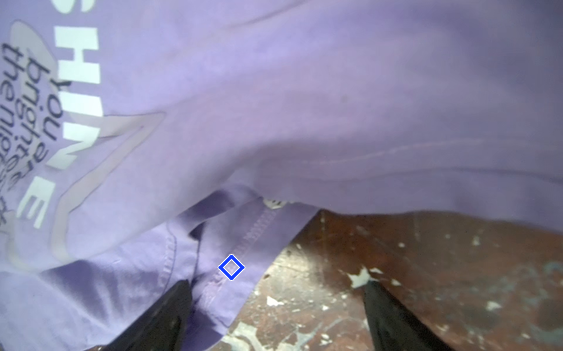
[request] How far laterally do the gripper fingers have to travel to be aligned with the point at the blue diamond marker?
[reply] 2.2 cm to the left
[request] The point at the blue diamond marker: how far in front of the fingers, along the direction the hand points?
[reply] ~1.6 cm
